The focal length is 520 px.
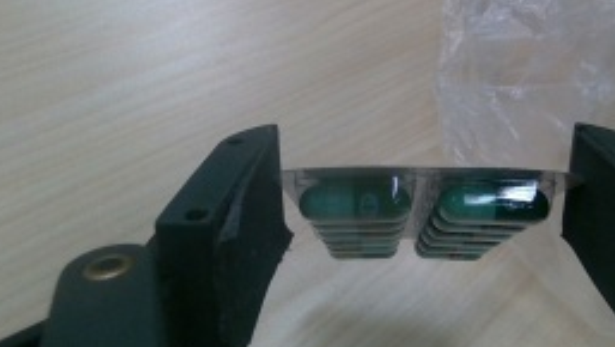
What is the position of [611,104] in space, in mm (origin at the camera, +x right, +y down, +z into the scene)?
(100, -23, 159)

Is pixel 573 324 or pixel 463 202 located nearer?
pixel 463 202

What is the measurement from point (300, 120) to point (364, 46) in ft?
0.22

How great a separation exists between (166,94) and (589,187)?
20.4 cm

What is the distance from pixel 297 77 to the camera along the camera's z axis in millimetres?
262

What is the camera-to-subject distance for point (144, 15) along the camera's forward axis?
0.29 metres

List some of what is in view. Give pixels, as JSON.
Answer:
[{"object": "blister pack", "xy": [419, 211]}]

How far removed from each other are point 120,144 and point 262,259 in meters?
0.16

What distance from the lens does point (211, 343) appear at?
77 millimetres

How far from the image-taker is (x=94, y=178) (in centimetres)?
22.1

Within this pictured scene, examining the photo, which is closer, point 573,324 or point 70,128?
point 573,324

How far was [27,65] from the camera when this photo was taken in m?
0.26

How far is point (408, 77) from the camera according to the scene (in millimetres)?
265

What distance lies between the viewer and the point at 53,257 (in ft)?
0.66

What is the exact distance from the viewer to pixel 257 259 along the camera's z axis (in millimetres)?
89

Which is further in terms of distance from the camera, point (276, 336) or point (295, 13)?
point (295, 13)

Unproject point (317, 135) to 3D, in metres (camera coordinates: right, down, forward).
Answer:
(0.005, -0.018, 0.239)

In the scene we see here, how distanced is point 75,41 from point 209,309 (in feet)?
0.78
